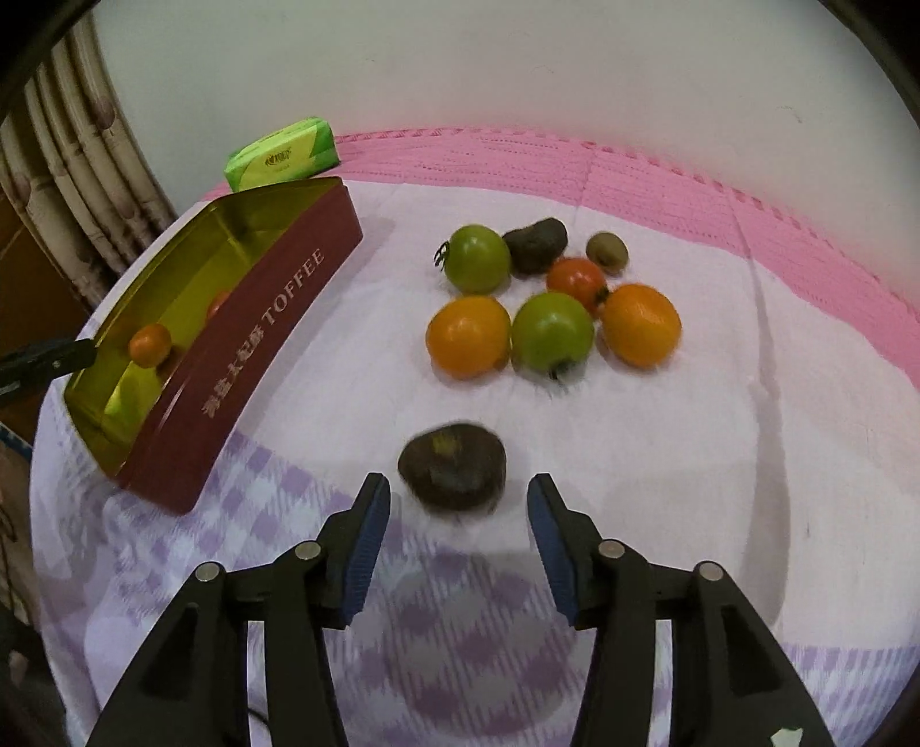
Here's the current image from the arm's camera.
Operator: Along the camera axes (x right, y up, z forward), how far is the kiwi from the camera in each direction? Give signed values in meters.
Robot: (0.086, 0.080, 0.178)
